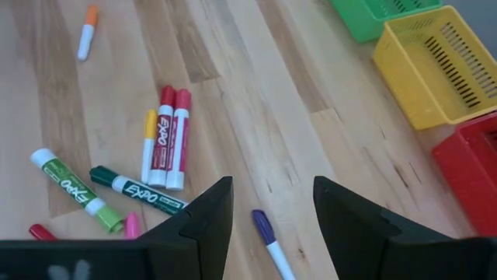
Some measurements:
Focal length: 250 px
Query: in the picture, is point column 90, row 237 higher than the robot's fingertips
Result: No.
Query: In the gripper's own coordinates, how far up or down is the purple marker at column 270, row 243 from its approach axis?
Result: 134 millimeters down in the wrist view.
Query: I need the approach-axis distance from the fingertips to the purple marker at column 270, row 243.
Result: Something like 111 millimeters.
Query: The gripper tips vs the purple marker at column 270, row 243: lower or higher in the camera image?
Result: The gripper tips are higher in the camera image.
